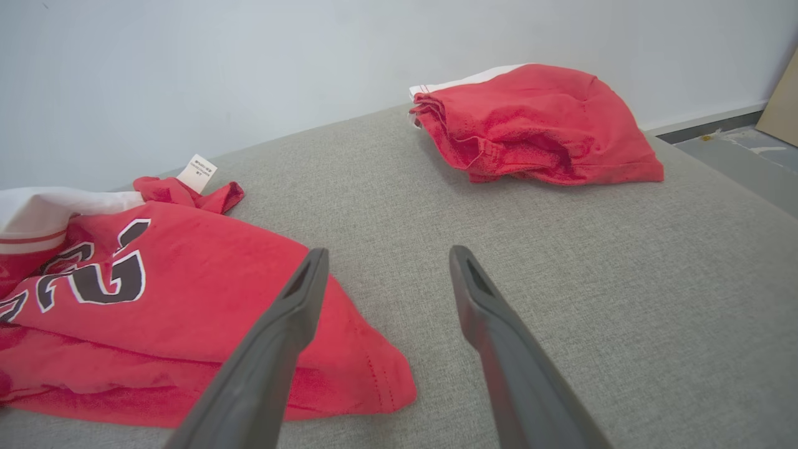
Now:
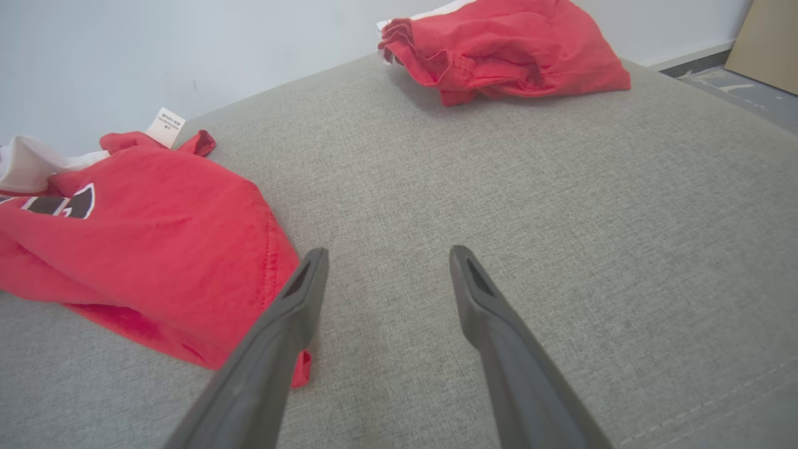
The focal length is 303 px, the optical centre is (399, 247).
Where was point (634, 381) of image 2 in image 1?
out of view
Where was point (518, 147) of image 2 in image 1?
[544, 240]
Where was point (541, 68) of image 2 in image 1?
[573, 159]
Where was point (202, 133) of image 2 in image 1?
[232, 185]
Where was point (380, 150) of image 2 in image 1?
[404, 226]
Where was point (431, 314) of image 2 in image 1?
[445, 429]
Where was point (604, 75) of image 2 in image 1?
[637, 168]
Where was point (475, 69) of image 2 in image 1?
[506, 155]
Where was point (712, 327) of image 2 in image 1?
out of view
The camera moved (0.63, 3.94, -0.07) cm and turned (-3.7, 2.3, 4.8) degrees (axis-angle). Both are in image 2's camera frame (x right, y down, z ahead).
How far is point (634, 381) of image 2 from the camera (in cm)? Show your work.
Match in image 1: out of view, so can't triangulate
Depth by eye ≈ 11.1 cm
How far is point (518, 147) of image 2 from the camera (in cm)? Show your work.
Match in image 1: (544, 240)
Lens distortion: small
Corrected for the turn = (544, 240) rotated by (3.7, -2.3, -4.8) degrees = (528, 209)
Parallax in y = 209 - 147 = 62 px
Pixels from centre = 209 - 247 = -38 px
Depth = (focal length · move down - pixels from centre · move ahead) / parallax = (303 · 3.94 - (-38) · (-0.07)) / 62 = (1193.82 - 2.66) / 62 = 1191.16 / 62 = 19.2 cm
